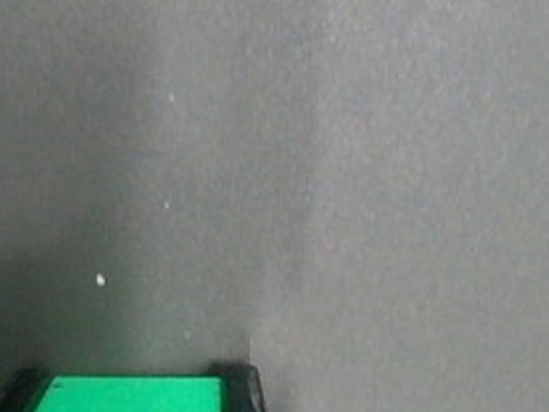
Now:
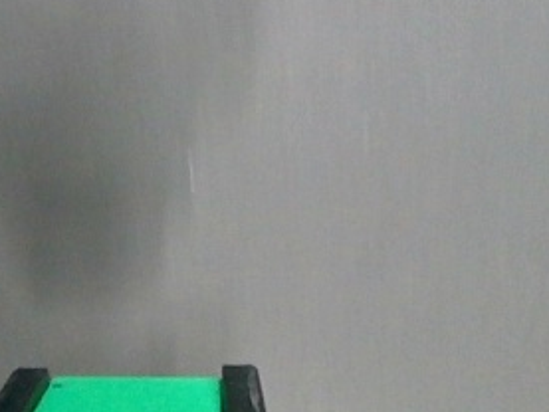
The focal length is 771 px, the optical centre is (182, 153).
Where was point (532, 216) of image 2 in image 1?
out of view
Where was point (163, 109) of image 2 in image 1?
out of view
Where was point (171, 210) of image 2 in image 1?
out of view
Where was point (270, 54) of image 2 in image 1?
out of view
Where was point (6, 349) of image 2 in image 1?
out of view
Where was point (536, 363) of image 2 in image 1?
out of view
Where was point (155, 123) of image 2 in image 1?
out of view
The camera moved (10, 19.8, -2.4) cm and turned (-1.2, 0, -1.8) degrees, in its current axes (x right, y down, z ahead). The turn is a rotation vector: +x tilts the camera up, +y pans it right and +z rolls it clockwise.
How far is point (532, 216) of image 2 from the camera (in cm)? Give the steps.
In image 1: out of view, so can't triangulate
Estimated depth ~ 21.2 cm
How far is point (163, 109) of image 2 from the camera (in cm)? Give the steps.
In image 1: out of view, so can't triangulate
Estimated depth ~ 20.4 cm
